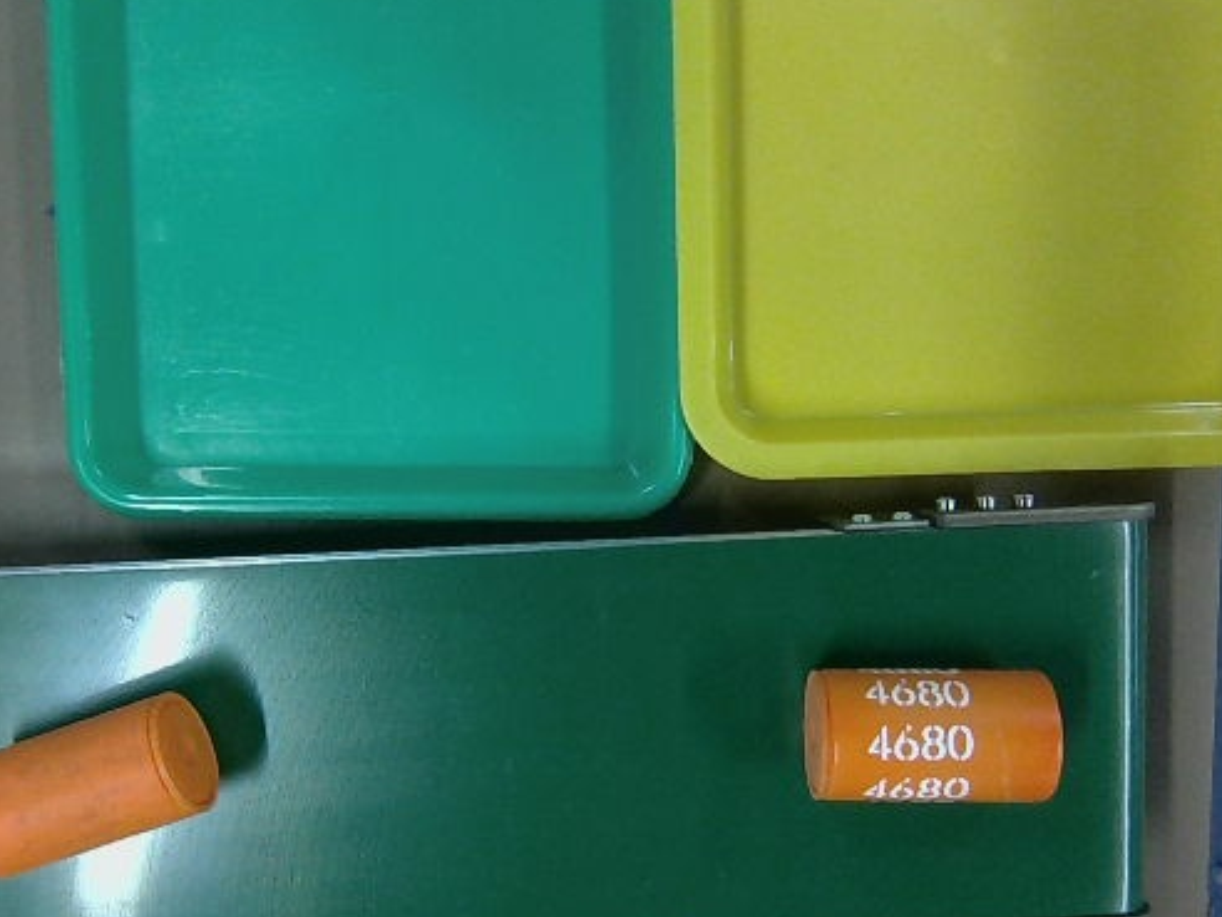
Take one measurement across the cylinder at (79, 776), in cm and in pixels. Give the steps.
Actual size: about 4.4 cm
Opposite edges: (64, 729), (102, 844)
Size in the image = sqrt((102 - 64)^2 + (844 - 729)^2) = 121 px
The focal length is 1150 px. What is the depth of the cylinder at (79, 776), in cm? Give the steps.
Depth = focal length * actual size / size in the image = 1150 * 4.4 / 121 = 41.8 cm
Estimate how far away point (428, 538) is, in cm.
48.5
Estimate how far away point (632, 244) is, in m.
0.473
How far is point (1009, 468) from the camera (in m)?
0.460
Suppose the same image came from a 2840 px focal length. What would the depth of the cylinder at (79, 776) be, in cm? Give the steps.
Depth = focal length * actual size / size in the image = 2840 * 4.4 / 121 = 103.3 cm
